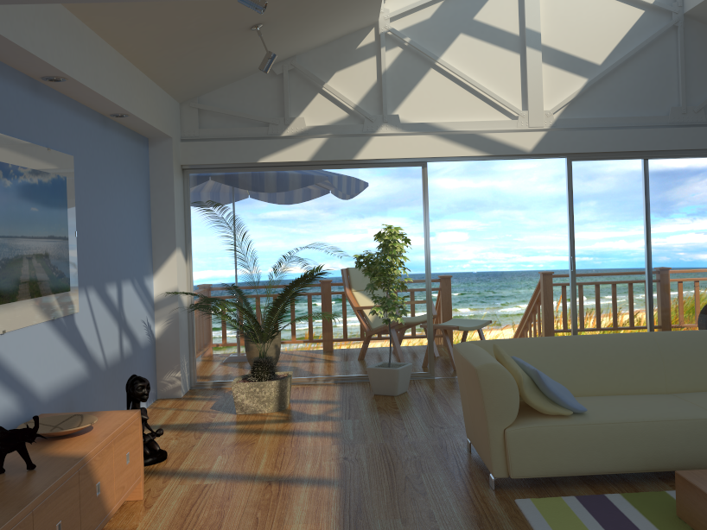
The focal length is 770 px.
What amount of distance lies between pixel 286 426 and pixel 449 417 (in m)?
1.15

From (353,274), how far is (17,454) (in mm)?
4064

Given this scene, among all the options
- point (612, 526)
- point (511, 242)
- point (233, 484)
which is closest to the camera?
point (612, 526)

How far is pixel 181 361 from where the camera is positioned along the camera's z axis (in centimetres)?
662

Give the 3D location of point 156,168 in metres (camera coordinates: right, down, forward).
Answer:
(-1.66, -0.81, 6.49)

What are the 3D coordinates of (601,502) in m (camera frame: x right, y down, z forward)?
(1.16, 1.12, 3.61)

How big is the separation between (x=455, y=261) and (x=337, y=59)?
7.19m

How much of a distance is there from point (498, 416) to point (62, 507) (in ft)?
6.69

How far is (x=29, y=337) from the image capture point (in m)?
3.94

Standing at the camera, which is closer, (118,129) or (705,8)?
(118,129)

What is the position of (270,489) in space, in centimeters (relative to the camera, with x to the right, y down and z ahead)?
(-43, 117, 405)

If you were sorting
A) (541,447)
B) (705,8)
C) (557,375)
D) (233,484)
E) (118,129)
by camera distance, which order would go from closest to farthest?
(541,447) < (233,484) < (557,375) < (118,129) < (705,8)

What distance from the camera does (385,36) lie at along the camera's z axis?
22.6 ft

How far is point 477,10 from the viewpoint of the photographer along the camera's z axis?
22.6 feet

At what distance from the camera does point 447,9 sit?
688 centimetres

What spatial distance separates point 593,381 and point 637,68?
12.2 ft

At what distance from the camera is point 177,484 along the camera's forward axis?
166 inches

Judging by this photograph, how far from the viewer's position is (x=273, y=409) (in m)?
5.86

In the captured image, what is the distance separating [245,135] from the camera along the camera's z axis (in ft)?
22.4

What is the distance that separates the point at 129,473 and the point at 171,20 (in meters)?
2.73

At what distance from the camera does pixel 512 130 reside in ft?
22.7

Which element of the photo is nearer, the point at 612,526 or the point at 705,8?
the point at 612,526

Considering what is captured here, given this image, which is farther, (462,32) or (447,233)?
(447,233)
